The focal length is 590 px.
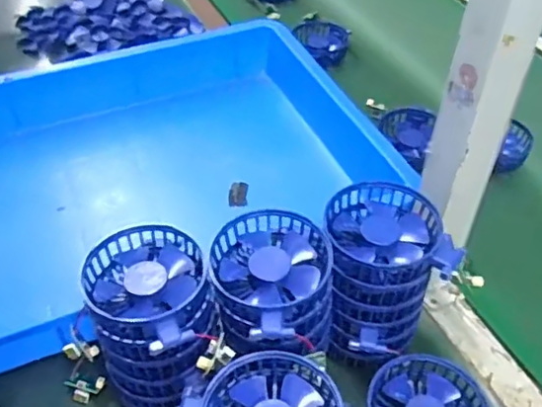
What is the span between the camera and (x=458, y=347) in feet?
1.783

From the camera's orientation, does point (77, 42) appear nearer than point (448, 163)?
No

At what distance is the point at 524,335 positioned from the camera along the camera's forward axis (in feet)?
2.284

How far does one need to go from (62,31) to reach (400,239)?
0.671 meters

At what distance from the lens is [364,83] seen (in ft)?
2.775

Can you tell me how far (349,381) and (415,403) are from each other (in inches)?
2.92

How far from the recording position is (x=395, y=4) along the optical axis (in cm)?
104.3

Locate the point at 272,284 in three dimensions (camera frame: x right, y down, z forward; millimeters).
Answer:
(1, 58, 426)

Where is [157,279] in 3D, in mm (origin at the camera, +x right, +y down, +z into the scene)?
(-83, 55, 426)

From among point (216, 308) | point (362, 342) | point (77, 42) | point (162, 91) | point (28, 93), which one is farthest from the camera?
point (77, 42)

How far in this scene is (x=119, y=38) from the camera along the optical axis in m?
0.875

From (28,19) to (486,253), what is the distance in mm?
756

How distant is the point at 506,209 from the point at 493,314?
12.8cm

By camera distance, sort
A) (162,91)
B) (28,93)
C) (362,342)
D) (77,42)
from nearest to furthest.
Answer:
(362,342), (28,93), (162,91), (77,42)

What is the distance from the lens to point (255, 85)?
810 mm

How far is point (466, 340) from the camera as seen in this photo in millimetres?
546

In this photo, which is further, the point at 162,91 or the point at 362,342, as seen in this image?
the point at 162,91

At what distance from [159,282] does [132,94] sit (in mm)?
416

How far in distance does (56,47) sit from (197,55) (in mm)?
241

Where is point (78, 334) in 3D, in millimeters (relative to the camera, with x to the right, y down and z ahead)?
(-153, 104, 466)

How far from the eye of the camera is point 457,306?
56.7cm

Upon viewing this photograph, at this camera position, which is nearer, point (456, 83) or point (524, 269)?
point (456, 83)

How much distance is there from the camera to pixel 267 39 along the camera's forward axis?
80.2 centimetres
